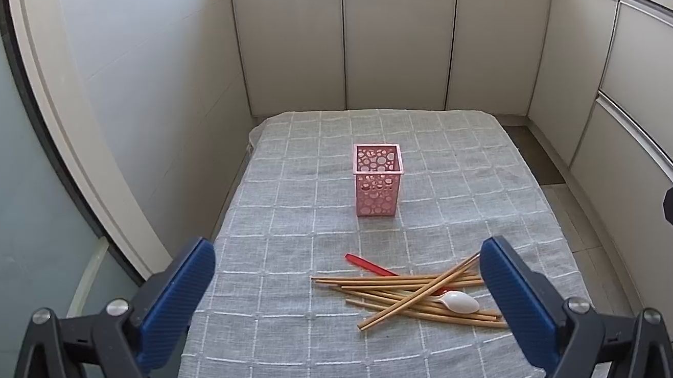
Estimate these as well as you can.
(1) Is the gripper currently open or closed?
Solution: The gripper is open.
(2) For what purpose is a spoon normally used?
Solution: Eating or stirring food
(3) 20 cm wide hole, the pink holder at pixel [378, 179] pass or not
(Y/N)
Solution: Y.
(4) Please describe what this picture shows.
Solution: Two blue-padded gripper fingers are positioned over a surface covered with a grey checked cloth, on which there are a pink perforated container, several wooden chopsticks, a white spoon and a red utensil.
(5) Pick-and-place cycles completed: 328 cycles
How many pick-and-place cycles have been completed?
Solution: 328 cycles
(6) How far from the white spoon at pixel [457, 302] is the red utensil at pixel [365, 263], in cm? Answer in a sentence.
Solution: I'd say 14.2 cm.
